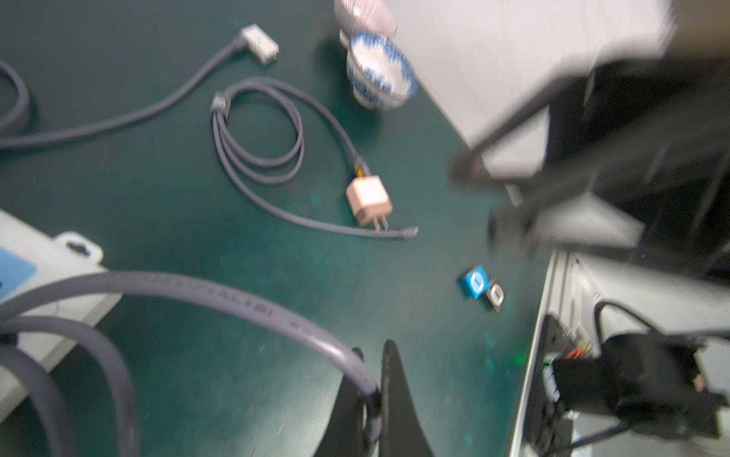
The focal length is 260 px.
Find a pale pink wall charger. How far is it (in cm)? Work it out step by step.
Location: (369, 200)
Edges: (359, 177), (379, 227)
Size in the image = √((379 - 359)² + (227 - 177)²) = 54 px
Physical size ≈ 6.2 cm
Depth = focal length × physical size / size in the image = 260 × 6.2 / 54 = 29.9 cm
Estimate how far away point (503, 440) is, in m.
0.288
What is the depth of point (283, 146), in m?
0.296
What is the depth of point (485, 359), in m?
0.321
